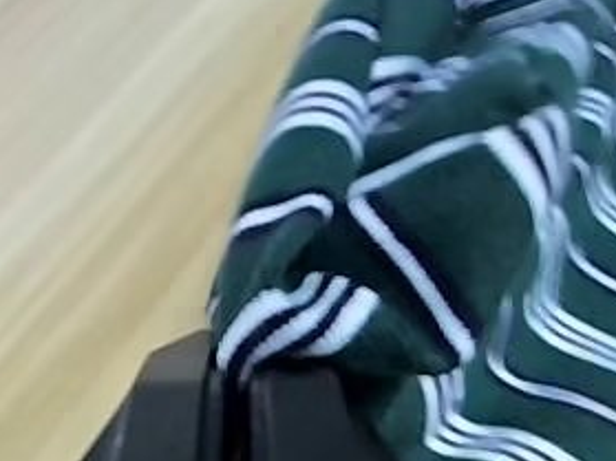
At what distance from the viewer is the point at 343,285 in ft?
0.28

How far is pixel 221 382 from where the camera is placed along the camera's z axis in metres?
0.07

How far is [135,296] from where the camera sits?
0.21 metres

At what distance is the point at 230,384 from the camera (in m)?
0.08

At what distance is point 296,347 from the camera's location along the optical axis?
7.9cm

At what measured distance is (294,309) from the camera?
0.08 metres

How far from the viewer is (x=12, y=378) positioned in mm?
201

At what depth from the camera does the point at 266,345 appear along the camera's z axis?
79 millimetres
